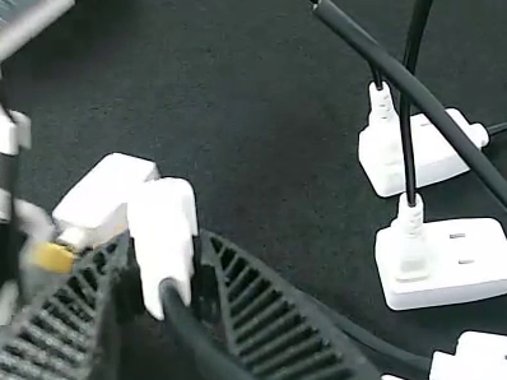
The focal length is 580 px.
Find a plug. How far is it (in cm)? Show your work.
Location: (162, 219)
Opposite edges: (135, 252), (192, 245)
Size in the image = √((192 - 135)² + (252 - 245)²) = 57 px
Actual size ≈ 1.3 cm
Depth = focal length · actual size / size in the image = 580 · 1.3 / 57 = 13.2 cm
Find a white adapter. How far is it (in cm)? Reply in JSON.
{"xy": [442, 262], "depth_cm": 22.4}
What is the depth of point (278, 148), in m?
0.300
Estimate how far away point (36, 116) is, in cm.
36.2
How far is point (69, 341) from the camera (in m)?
0.098
